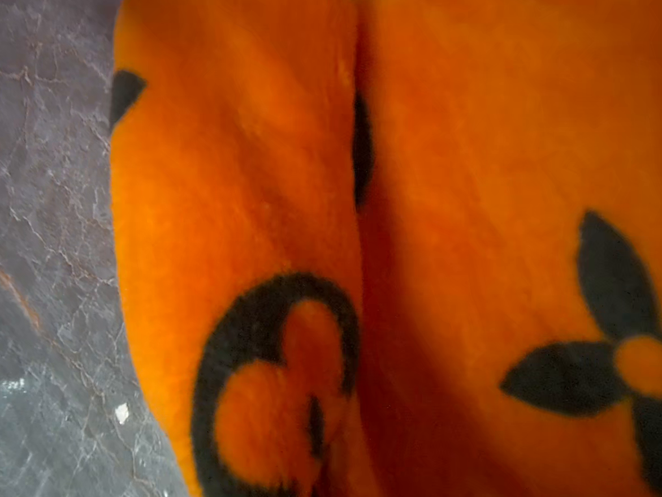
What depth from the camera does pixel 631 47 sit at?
0.102 m

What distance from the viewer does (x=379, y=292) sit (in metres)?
0.106

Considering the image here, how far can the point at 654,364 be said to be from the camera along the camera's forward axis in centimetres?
9.0

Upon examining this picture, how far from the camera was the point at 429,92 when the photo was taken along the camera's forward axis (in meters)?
0.111

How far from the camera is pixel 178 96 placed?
0.087 meters

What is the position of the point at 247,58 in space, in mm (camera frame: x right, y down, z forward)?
(-21, -43, 93)

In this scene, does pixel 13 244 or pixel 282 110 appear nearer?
pixel 282 110

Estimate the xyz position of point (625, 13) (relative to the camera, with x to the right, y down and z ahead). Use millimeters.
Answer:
(66, -50, 104)

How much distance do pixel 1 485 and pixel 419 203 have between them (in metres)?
0.215

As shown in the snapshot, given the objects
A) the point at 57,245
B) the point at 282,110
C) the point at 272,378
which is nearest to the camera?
the point at 272,378

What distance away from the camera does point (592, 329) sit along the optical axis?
9.4 cm

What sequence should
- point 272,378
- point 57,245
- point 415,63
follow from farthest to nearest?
1. point 57,245
2. point 415,63
3. point 272,378

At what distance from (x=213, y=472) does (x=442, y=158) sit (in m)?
0.088

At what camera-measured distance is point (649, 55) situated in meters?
0.102

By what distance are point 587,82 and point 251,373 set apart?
0.098m

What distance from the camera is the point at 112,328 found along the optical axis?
0.146 metres

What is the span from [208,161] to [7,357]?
0.168 metres

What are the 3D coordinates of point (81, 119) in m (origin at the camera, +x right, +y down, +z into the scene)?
(-0.123, -0.059, 0.170)

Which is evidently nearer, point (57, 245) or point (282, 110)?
point (282, 110)

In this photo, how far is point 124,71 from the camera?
0.091 meters

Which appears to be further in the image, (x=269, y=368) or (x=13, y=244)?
(x=13, y=244)

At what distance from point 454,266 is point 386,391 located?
0.034m

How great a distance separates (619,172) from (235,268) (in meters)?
0.087
